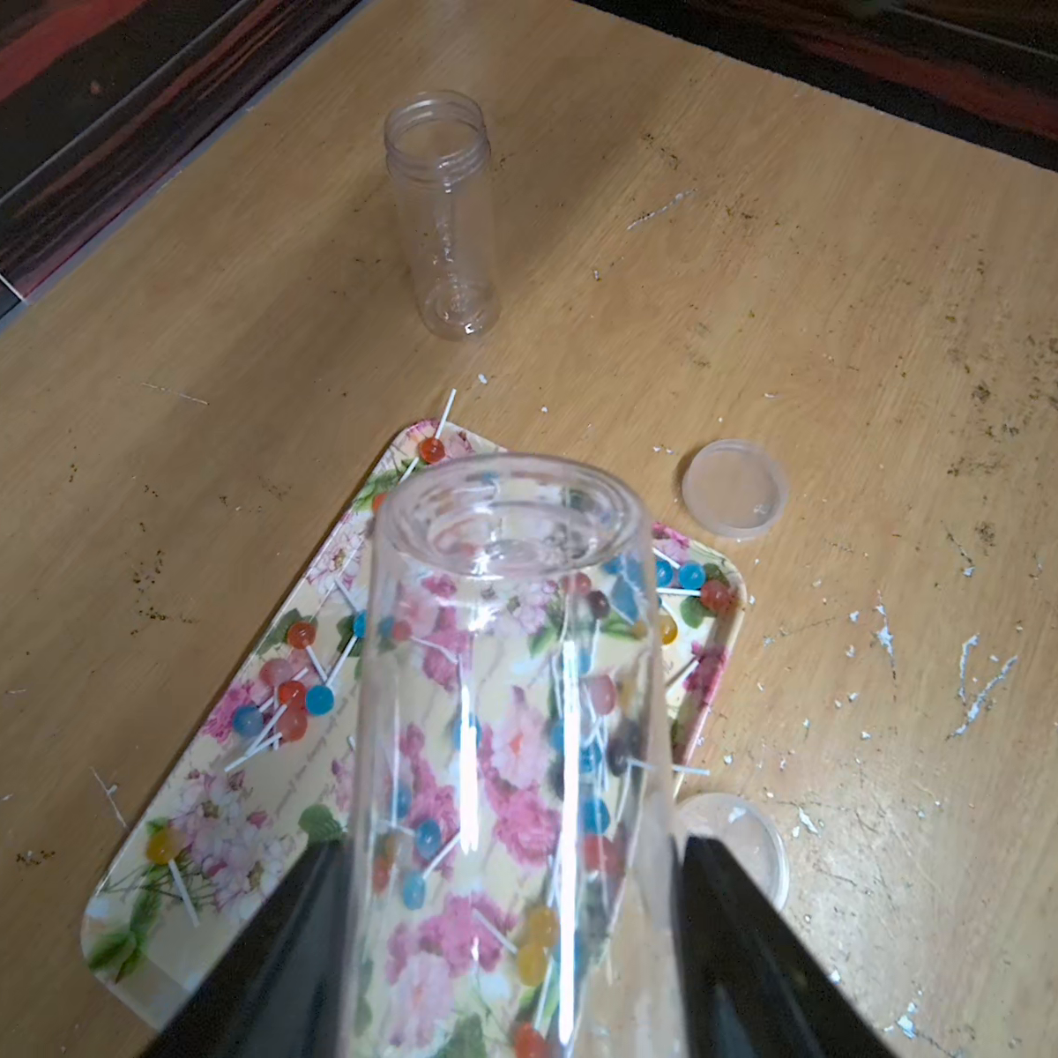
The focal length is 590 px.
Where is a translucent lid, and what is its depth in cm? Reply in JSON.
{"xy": [732, 479], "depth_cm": 34.3}
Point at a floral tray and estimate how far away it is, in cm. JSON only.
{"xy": [227, 824], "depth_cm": 28.0}
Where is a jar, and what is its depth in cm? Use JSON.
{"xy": [432, 134], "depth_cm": 29.9}
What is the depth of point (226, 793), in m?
0.285
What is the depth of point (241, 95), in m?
0.506
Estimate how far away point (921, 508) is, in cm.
33.4
